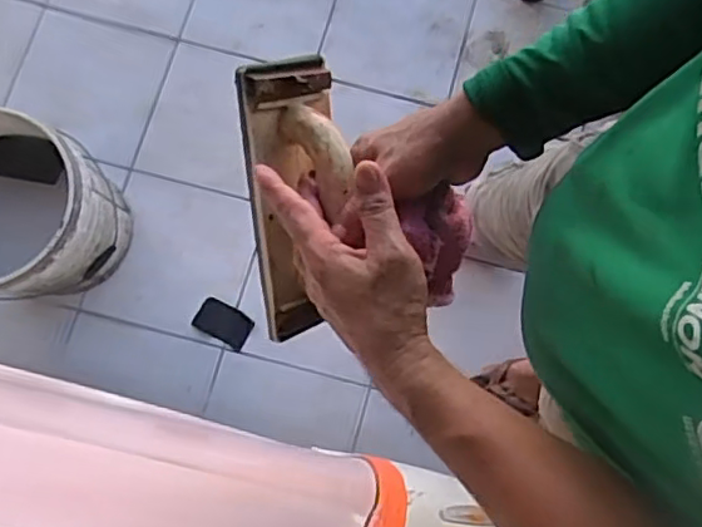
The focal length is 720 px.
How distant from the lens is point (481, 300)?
57.51 inches

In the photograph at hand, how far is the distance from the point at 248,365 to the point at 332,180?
3.428ft

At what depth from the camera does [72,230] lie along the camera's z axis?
1.262m

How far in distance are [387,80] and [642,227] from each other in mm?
1284

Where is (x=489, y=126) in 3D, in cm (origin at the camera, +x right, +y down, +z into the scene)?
(10.3, -10.1, 50.6)

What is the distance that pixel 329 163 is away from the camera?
21.49 inches

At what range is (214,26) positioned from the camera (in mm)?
1609

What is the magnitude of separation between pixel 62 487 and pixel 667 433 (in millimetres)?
489

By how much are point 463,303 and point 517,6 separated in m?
0.687

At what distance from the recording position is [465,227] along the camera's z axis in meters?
0.605

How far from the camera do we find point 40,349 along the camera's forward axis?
1.575 metres

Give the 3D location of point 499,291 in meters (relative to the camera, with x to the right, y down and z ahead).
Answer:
(0.313, 0.054, 1.455)

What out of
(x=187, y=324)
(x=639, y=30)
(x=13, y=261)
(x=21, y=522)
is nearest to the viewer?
(x=639, y=30)

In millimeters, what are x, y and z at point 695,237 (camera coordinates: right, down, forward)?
(166, -13, 325)

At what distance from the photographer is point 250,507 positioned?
0.665 meters

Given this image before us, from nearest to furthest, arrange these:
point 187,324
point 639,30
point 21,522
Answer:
point 639,30 < point 21,522 < point 187,324

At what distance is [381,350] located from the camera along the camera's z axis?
17.92 inches

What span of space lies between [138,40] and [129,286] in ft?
1.779

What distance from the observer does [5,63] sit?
1.651 metres

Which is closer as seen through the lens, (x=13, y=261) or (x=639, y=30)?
(x=639, y=30)

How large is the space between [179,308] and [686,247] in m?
1.322
